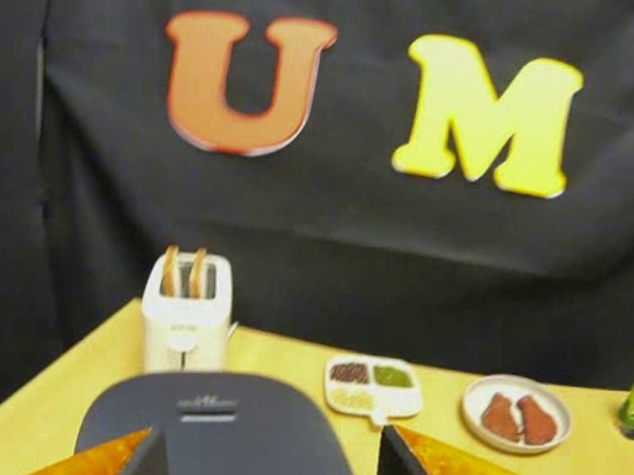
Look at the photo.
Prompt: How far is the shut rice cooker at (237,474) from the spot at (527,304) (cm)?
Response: 71.8

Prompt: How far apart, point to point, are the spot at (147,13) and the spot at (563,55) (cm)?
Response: 78.6

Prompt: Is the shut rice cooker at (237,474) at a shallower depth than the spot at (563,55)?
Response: yes

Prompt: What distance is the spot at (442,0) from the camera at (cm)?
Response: 71.6

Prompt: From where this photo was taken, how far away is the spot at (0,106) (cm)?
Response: 69.5

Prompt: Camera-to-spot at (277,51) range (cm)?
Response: 76.6

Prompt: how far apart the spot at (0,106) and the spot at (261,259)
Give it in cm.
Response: 61.2

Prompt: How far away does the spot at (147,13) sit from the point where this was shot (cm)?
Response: 74.8

